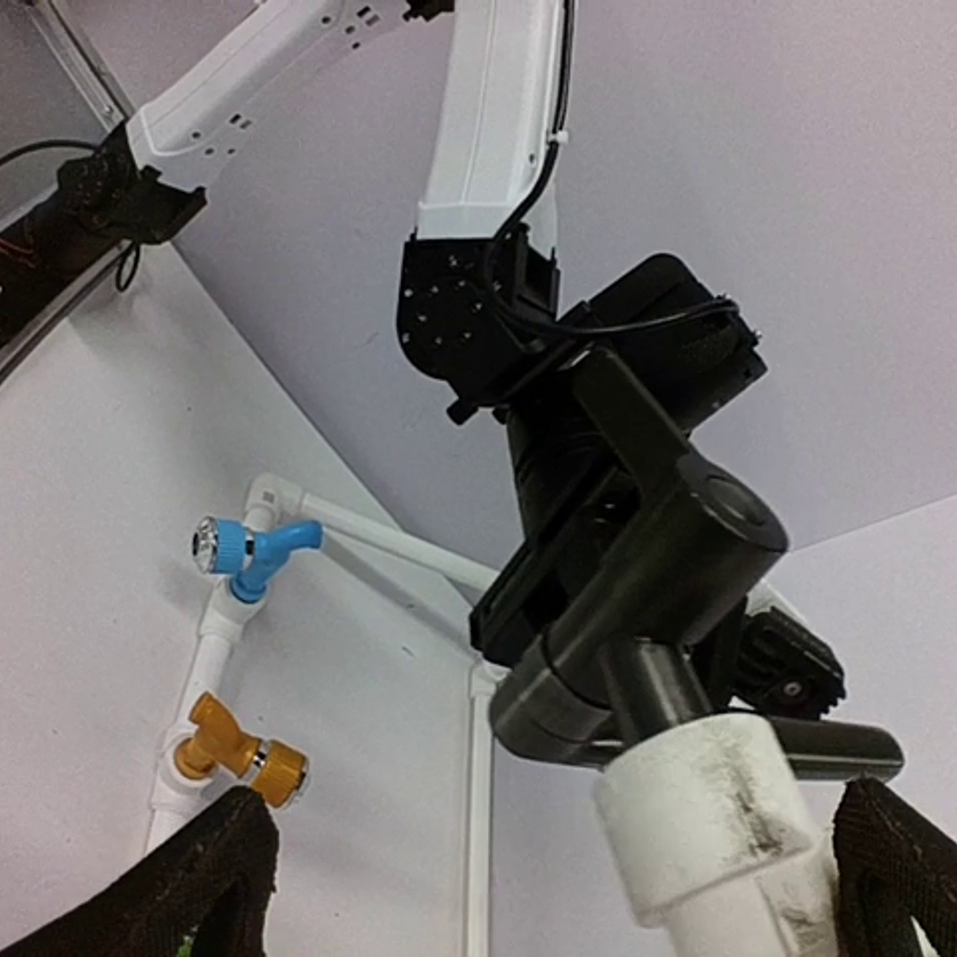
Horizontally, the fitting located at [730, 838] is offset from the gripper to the right.
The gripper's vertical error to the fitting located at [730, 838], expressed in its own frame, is 0.8 cm down.
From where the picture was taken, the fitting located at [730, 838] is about 9.8 cm away.
